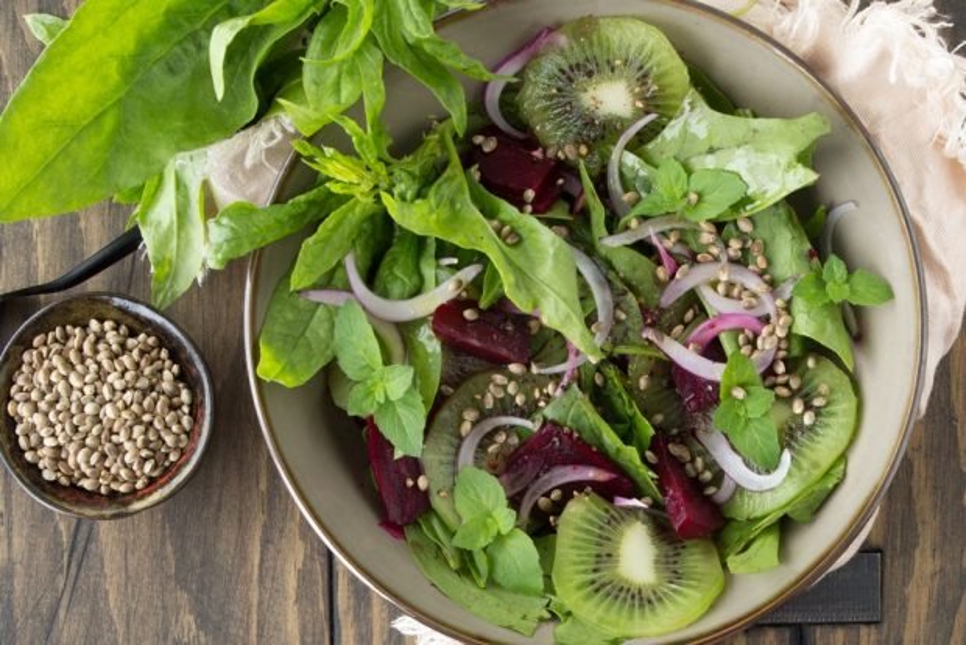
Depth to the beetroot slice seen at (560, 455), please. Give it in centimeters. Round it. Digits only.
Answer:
59
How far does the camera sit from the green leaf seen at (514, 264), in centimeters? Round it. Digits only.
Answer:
56
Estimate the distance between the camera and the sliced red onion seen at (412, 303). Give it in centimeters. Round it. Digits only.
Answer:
59
